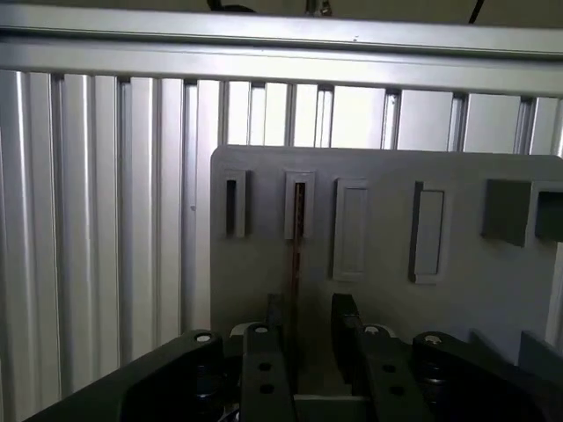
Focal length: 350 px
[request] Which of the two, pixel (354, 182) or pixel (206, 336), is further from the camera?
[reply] Pixel (354, 182).
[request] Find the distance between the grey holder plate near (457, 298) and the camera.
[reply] Around 20.9cm.
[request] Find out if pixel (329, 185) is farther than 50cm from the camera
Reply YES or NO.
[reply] NO.
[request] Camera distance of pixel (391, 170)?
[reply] Around 19.9cm.
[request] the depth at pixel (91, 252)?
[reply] Around 21.7cm.
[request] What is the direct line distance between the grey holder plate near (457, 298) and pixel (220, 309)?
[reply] Around 14.4cm.
